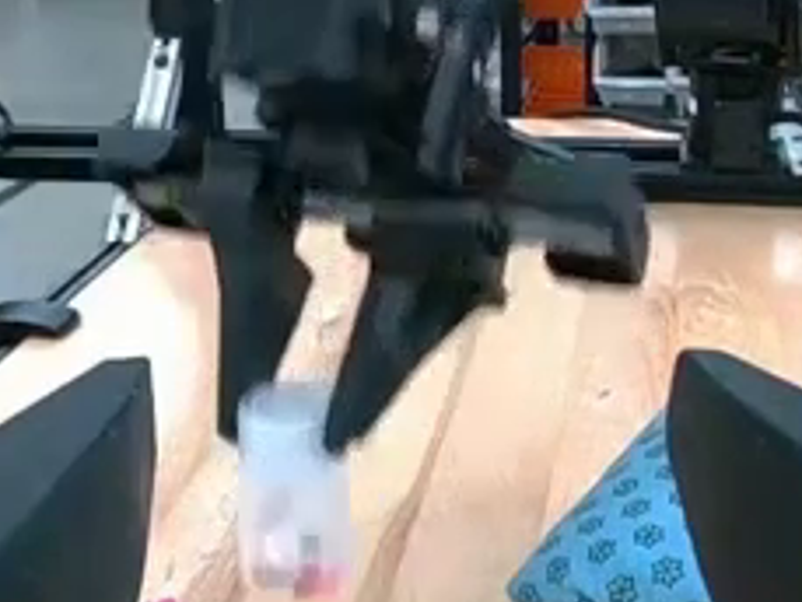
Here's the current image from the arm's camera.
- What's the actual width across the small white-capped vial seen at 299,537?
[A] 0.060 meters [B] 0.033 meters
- B
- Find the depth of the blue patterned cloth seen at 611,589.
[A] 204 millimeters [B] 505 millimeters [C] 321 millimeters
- C
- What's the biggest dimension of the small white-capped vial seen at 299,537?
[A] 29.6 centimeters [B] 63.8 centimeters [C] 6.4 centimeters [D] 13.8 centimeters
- C
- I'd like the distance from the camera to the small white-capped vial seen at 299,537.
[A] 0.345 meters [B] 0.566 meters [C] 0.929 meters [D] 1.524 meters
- A
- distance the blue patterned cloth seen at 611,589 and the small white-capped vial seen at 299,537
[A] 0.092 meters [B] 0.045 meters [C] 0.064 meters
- A
